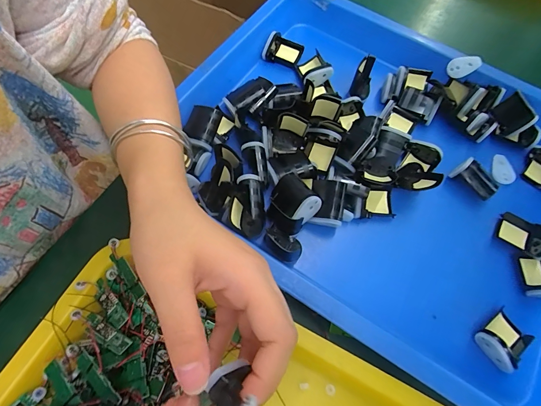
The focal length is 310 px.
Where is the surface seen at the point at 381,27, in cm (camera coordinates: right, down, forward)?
(13.5, -21.3, 38.0)

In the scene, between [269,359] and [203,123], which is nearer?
[269,359]

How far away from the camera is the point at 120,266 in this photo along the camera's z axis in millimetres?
246

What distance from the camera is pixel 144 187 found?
18.3cm

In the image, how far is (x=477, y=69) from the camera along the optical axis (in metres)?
0.35

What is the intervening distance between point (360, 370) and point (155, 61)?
0.30m

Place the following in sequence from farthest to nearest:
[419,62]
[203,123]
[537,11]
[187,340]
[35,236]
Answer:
[537,11], [419,62], [203,123], [35,236], [187,340]

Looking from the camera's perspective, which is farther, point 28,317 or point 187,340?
point 28,317

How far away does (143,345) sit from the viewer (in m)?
0.22

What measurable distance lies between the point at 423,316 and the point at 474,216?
0.12m

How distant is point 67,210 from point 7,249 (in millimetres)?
53

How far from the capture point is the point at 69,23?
0.22m

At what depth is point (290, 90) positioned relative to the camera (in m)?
0.35

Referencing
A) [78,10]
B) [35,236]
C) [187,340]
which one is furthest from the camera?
[35,236]

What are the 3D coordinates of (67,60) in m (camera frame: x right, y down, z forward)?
(-0.149, -0.105, 0.230)

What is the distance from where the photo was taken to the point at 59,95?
9.39 inches

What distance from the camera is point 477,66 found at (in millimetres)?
352

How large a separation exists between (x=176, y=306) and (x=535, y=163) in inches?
15.66

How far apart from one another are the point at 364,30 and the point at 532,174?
0.834ft

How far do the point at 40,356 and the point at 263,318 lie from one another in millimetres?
186

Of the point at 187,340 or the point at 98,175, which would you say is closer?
the point at 187,340

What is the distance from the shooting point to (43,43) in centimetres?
21.7

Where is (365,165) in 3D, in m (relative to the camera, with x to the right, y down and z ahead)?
(0.098, -0.038, 0.321)
